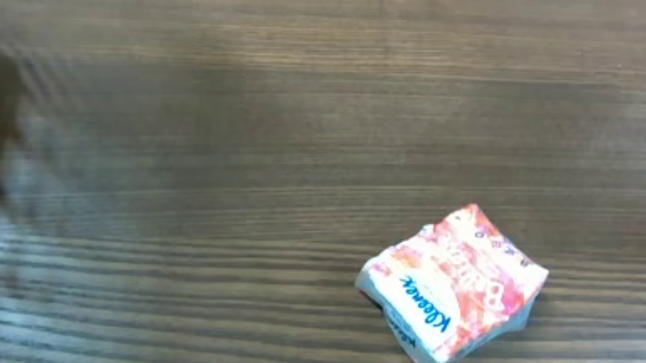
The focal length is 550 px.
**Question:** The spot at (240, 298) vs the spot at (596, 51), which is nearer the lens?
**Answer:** The spot at (240, 298) is closer to the camera.

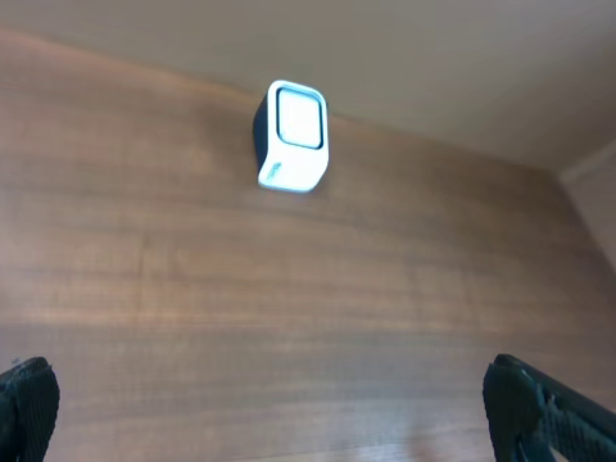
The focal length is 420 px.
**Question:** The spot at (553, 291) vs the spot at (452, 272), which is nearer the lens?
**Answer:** The spot at (452, 272) is closer to the camera.

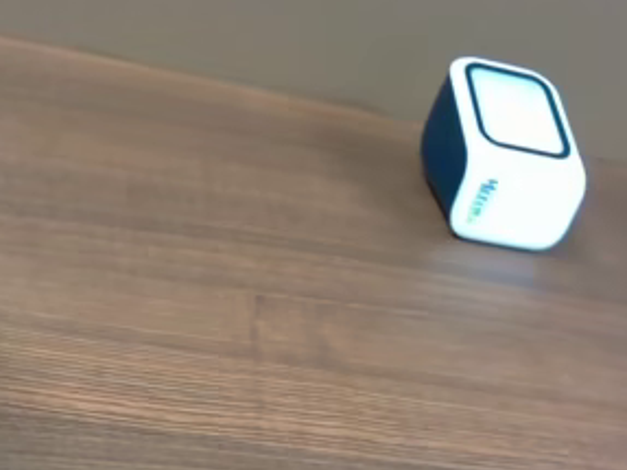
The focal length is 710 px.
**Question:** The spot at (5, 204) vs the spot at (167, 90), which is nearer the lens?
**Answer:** The spot at (5, 204) is closer to the camera.

